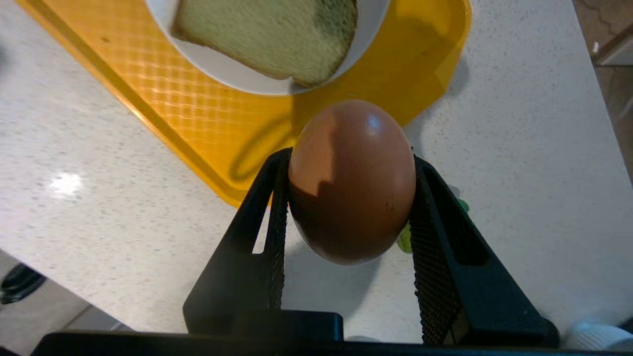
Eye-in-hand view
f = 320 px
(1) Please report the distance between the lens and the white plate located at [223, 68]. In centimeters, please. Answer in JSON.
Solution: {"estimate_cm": 27.9}
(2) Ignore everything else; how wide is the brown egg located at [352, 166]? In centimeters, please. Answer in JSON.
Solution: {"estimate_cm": 3.8}
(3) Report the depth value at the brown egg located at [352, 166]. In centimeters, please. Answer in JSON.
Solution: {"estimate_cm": 8.8}
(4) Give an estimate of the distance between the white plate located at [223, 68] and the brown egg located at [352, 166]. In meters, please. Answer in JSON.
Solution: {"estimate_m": 0.233}
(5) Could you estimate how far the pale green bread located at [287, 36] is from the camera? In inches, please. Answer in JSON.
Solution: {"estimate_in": 10.1}
